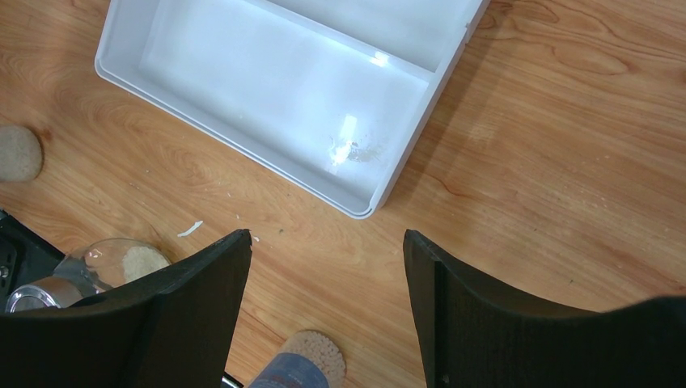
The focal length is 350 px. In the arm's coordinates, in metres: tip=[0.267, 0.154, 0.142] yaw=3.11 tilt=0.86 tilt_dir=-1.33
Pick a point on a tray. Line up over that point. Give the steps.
Tray: at (306, 78)
Going straight down, the gripper lands at: (369, 215)
Offset right in the picture ≈ -0.058 m
Offset up in the picture ≈ 0.103 m
Picture right, in the arm's axes = (cos(yaw), sin(yaw)) = (cos(3.11), sin(3.11)) = (-1.000, 0.032)
Picture up, in the arm's axes = (-sin(yaw), cos(yaw)) = (-0.032, -1.000)
Move = offset right * picture right + offset up * picture up = -0.058 * (-1.000, 0.032) + 0.103 * (-0.032, -1.000) = (0.055, -0.105) m
New position = tip + move = (0.267, 0.154) + (0.055, -0.105) = (0.322, 0.049) m
Distance to move = sqrt(0.055^2 + (-0.105)^2) = 0.119 m
Lined up before moving (within 0.02 m)? 0.119 >= 0.02, so no
